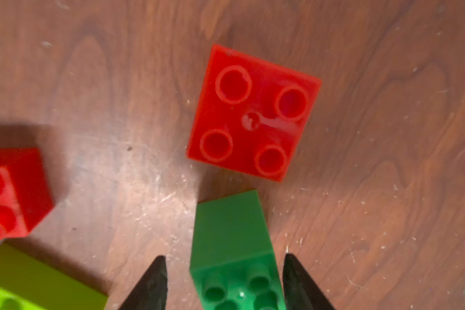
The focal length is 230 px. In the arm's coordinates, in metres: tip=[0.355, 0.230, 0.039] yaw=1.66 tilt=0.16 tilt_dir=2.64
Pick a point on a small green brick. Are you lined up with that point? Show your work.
Small green brick: pixel (230, 227)
Where the gripper would land: (228, 269)
Gap right in the image ~ 0.001 m
Gap up in the image ~ 0.014 m
Image right, in the arm's axes = (cos(yaw), sin(yaw)) = (cos(1.66), sin(1.66)) = (-0.089, 0.996)
Image up, in the arm's axes = (-sin(yaw), cos(yaw)) = (-0.996, -0.089)
Move = gap right * image right + gap up * image up = 0.001 * (-0.089, 0.996) + 0.014 * (-0.996, -0.089) = (-0.014, 0.000) m
Goal = tip + move = (0.355, 0.230) + (-0.014, 0.000) = (0.341, 0.230) m
Length of the move = sqrt((-0.014)**2 + 0.000**2) = 0.014 m
Lined up (within 0.02 m)? 0.014 < 0.02, so yes
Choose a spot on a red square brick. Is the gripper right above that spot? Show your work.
Red square brick: pixel (252, 113)
Where the gripper would land: (228, 269)
Gap right in the image ~ 0.007 m
Gap up in the image ~ 0.063 m
Image right, in the arm's axes = (cos(yaw), sin(yaw)) = (cos(1.66), sin(1.66)) = (-0.089, 0.996)
Image up, in the arm's axes = (-sin(yaw), cos(yaw)) = (-0.996, -0.089)
Move = gap right * image right + gap up * image up = 0.007 * (-0.089, 0.996) + 0.063 * (-0.996, -0.089) = (-0.063, 0.001) m
Goal = tip + move = (0.355, 0.230) + (-0.063, 0.001) = (0.292, 0.231) m
Length of the move = sqrt((-0.063)**2 + 0.001**2) = 0.063 m
Lined up (within 0.02 m)? 0.063 >= 0.02, so no
